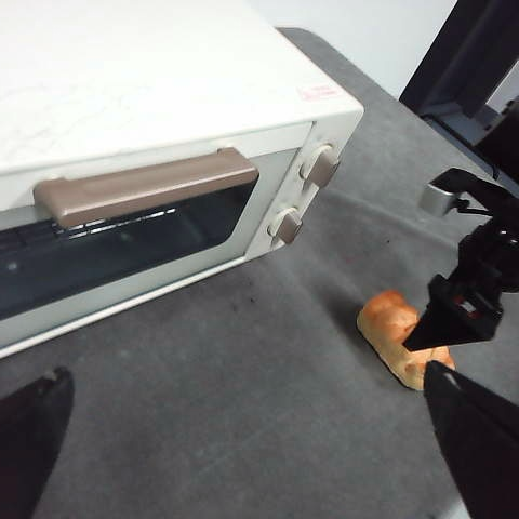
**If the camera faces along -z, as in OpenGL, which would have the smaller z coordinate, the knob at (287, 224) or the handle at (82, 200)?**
the knob

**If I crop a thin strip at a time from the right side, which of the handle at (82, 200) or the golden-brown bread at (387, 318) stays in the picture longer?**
the handle

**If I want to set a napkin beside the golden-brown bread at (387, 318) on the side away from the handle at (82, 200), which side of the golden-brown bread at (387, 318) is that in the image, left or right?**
right

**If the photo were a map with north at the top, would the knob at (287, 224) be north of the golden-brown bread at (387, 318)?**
yes

